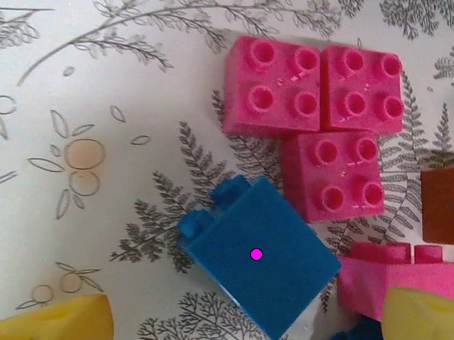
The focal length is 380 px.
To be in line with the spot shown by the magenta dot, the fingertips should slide 3 millimetres to the right.
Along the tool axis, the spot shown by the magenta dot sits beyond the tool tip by 20 millimetres.
